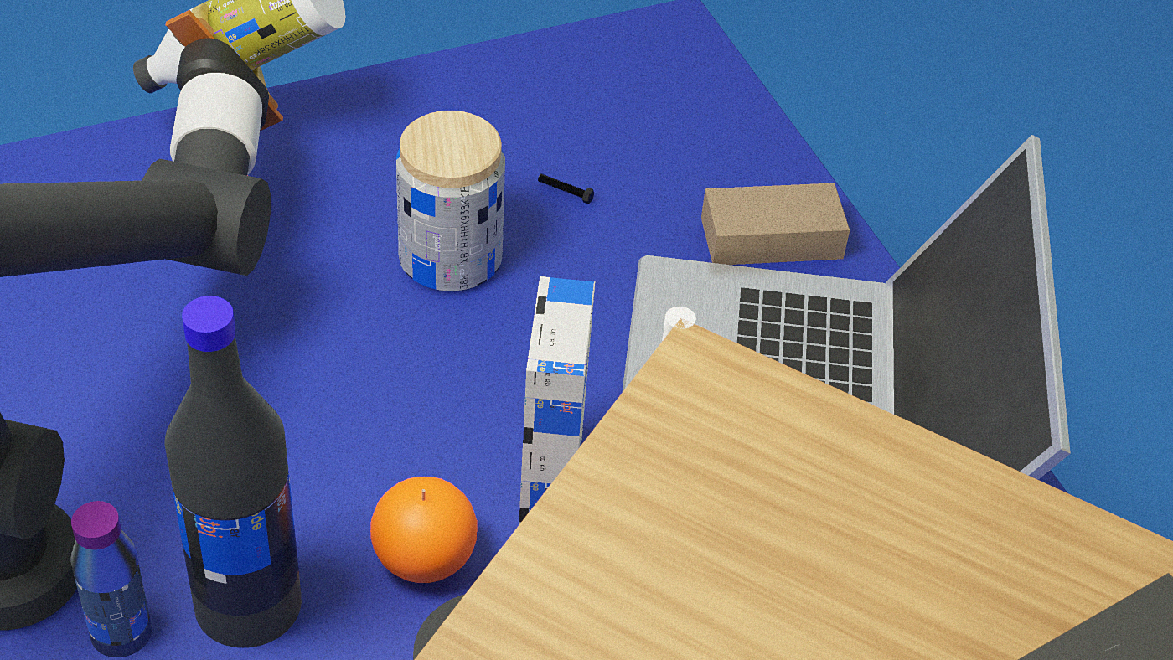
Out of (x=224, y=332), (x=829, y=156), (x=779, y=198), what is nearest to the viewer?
(x=224, y=332)

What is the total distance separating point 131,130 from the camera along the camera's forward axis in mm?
1637

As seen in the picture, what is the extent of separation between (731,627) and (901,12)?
2630 mm

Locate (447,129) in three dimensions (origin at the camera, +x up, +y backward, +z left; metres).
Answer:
(0.162, -1.461, 0.112)

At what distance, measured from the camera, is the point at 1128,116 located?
292.4cm

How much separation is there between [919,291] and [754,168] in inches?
9.44

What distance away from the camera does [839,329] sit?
1.499m

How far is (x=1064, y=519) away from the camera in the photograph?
2.014ft

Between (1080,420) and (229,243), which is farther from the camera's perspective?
(1080,420)

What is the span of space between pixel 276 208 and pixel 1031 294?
657 millimetres

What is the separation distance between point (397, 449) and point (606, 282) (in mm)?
251

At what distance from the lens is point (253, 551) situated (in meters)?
1.194

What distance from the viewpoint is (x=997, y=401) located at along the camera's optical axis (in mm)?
1290

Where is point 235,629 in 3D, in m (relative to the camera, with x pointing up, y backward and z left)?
(-0.208, -1.255, 0.244)

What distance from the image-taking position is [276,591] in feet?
4.070

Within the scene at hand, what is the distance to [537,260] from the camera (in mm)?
1552

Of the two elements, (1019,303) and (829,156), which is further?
(829,156)

